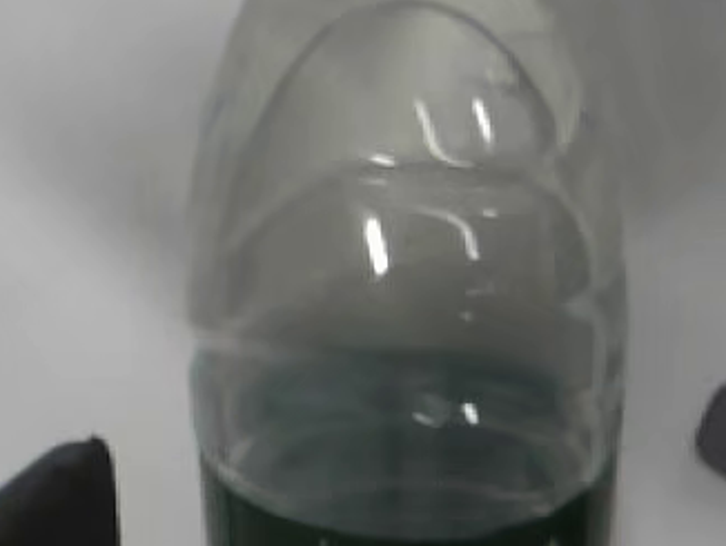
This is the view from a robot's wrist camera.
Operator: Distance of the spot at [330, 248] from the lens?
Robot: The camera is 0.125 meters from the spot at [330, 248].
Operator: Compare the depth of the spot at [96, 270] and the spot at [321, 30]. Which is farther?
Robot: The spot at [96, 270] is further.
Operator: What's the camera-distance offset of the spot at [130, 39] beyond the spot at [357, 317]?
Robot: 0.041 meters behind.
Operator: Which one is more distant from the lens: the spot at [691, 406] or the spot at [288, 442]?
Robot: the spot at [691, 406]
